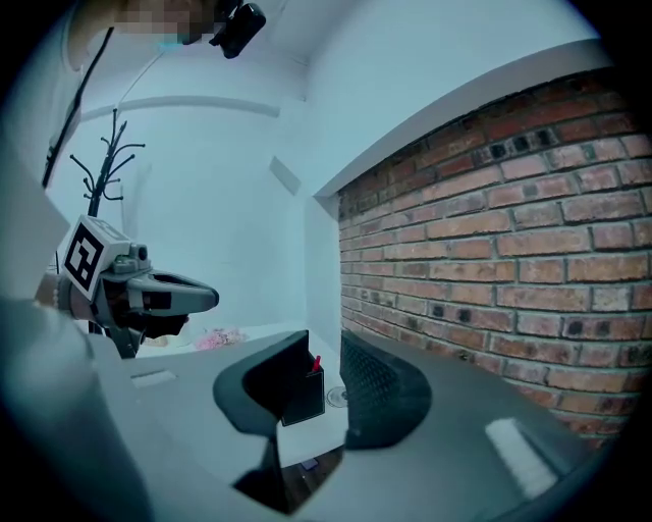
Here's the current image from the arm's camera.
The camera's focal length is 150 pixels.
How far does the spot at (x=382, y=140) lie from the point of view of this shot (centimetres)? about 37.2cm
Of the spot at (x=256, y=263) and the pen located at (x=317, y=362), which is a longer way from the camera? the spot at (x=256, y=263)
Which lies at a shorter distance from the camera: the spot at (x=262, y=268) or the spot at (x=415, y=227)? the spot at (x=415, y=227)
